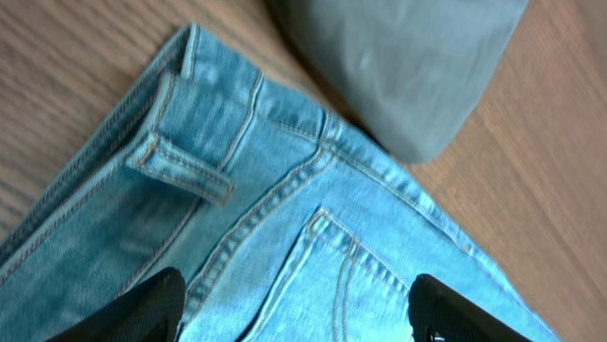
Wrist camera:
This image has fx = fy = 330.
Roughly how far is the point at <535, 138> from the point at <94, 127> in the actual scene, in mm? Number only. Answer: 344
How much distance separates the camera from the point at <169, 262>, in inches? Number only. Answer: 5.9
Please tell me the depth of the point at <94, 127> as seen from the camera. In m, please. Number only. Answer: 0.143
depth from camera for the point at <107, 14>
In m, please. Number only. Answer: 0.141
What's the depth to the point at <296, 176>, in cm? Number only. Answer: 16.8
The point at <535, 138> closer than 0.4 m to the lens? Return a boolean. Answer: True
